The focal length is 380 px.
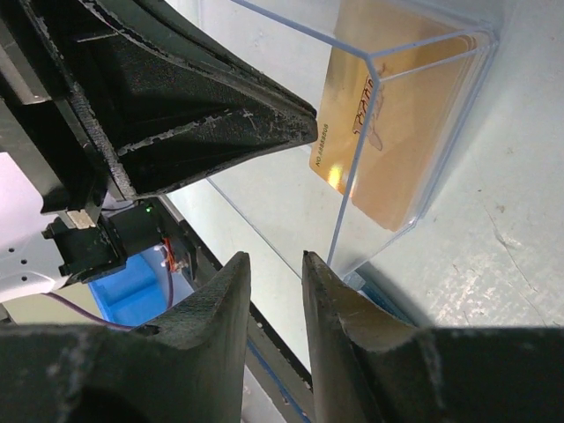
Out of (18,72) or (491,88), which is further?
(491,88)

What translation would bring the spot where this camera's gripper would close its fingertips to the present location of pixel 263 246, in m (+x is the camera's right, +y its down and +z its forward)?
(-0.013, 0.012, 0.170)

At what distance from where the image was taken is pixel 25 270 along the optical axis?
0.40m

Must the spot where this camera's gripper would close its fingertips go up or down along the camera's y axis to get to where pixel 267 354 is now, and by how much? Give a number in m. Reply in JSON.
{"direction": "down", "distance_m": 0.139}

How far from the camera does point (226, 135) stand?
0.488 ft

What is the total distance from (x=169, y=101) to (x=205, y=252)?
33.9cm

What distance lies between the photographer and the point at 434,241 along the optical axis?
6.85 inches

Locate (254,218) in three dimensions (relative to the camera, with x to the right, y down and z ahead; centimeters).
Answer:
(-2.3, 0.6, 31.3)

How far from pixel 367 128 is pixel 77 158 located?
0.11m

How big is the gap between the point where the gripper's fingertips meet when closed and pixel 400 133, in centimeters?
7.0

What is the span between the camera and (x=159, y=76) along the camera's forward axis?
0.13 m

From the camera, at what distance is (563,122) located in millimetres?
116

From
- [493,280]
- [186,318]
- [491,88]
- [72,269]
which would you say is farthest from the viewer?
[72,269]

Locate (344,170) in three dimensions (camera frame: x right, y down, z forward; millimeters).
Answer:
(30, -20, 186)

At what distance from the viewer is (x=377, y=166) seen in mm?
168

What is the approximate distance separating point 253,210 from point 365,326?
23.7 cm

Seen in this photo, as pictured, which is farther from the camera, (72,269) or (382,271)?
(72,269)

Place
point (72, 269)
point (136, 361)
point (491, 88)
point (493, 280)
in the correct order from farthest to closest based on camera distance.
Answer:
point (72, 269), point (493, 280), point (491, 88), point (136, 361)

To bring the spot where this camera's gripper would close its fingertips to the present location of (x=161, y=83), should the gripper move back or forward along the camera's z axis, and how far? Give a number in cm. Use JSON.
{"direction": "back", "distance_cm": 2.1}

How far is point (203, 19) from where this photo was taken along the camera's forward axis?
256 millimetres

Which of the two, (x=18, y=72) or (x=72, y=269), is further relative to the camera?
(x=72, y=269)

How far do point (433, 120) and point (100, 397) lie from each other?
0.466 ft

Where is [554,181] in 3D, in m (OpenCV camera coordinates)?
(0.090, -0.010, 0.124)

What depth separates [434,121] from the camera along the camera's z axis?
0.467ft

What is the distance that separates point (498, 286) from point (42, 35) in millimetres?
183

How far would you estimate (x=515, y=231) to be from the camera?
142 millimetres

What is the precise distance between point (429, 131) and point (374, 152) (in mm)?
27
